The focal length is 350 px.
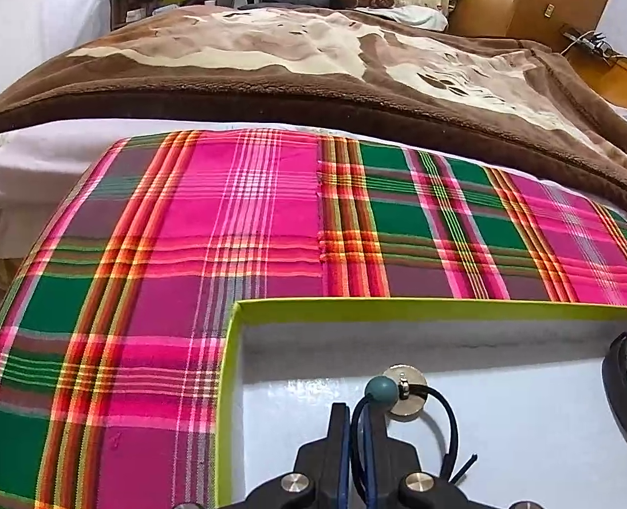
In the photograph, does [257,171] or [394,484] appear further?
[257,171]

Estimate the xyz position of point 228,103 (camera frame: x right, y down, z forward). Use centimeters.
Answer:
(-10.1, -18.1, 38.1)

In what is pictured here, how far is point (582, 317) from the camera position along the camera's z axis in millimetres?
147

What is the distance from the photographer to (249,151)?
25.4cm

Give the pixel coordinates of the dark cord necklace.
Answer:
(449,432)

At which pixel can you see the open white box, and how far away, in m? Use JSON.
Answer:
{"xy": [474, 309], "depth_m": 0.137}

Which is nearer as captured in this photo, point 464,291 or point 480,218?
point 464,291

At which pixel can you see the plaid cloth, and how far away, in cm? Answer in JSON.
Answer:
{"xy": [257, 215], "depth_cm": 20.6}

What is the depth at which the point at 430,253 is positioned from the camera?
0.660ft

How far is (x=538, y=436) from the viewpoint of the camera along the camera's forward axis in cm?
12.1

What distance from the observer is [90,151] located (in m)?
0.339

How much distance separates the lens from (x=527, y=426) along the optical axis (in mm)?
125

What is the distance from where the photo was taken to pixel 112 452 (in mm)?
105

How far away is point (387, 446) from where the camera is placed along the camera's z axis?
82 mm

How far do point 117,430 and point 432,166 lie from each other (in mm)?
276

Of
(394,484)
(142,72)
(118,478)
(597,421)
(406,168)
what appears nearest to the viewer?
(394,484)

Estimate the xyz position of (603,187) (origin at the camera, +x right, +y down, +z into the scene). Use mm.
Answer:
(436, -130, 403)

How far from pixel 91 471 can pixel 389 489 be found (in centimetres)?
11.5

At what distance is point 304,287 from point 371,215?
0.237 feet

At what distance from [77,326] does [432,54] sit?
1.230m
